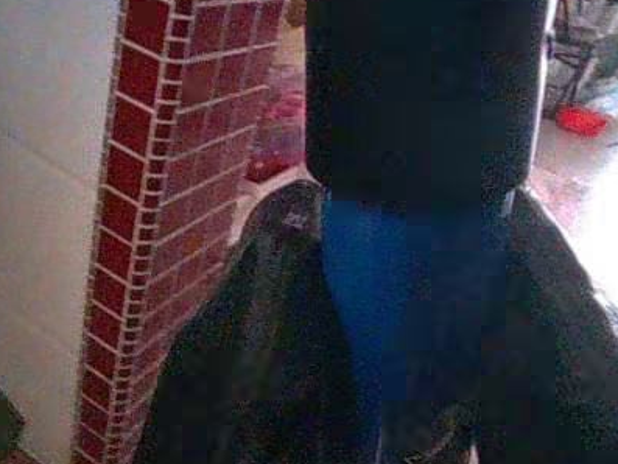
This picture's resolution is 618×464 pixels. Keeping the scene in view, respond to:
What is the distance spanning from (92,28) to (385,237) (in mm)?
533

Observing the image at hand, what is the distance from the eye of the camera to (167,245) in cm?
63.8

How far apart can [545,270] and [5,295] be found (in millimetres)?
819

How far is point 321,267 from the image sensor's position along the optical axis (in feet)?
0.229

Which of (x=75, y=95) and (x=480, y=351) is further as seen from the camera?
(x=75, y=95)

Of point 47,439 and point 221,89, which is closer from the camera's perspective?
point 221,89

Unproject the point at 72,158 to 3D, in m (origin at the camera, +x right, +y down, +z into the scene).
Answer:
(-0.224, -0.071, 0.608)

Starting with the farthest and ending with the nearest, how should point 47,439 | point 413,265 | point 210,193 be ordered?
1. point 47,439
2. point 210,193
3. point 413,265

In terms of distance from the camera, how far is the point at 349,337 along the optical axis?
6.9cm

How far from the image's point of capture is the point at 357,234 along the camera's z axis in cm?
6.5

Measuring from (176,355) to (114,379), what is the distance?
69.8cm

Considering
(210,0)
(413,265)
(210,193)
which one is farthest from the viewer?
(210,193)

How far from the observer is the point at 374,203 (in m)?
0.062

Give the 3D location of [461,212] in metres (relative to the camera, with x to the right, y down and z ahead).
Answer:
(0.015, -0.002, 0.063)

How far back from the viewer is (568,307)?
6.2 cm

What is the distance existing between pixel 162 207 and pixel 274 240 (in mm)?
538

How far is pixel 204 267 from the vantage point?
75.0 cm

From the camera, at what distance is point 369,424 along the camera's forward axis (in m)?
0.074

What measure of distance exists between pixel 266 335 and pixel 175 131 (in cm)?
50.8

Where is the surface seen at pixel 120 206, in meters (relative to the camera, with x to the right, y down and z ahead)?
(-0.175, -0.025, 0.600)

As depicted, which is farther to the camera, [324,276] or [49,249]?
[49,249]

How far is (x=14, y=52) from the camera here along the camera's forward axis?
0.598 metres
